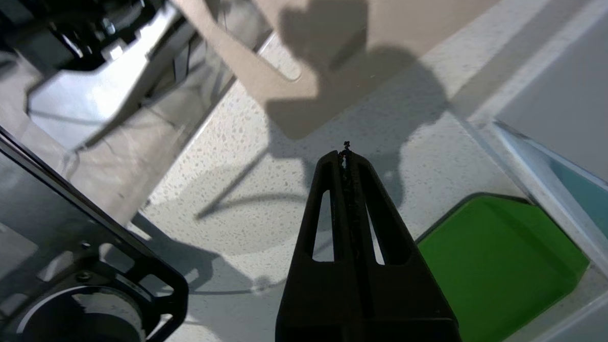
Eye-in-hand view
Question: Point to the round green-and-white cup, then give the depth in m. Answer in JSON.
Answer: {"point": null, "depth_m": null}

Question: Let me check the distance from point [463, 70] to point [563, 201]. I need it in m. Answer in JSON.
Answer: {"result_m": 0.182}

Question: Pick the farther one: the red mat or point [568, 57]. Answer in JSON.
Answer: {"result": null}

